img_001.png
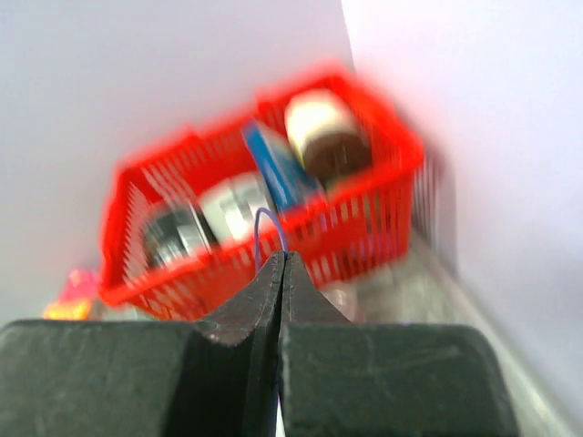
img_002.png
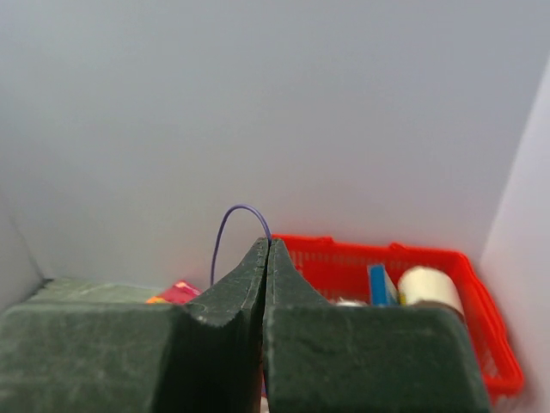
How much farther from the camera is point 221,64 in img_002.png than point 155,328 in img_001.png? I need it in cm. 59.3 cm
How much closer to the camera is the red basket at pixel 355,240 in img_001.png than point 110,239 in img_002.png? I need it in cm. 39.5 cm
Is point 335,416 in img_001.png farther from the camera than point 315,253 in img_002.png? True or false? False
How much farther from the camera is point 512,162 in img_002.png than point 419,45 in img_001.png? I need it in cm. 21.0 cm
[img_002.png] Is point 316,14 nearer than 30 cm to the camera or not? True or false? False
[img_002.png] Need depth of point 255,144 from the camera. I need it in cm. 69.8 cm
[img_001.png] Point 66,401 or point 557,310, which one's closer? Point 66,401
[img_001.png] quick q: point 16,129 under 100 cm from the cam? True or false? True
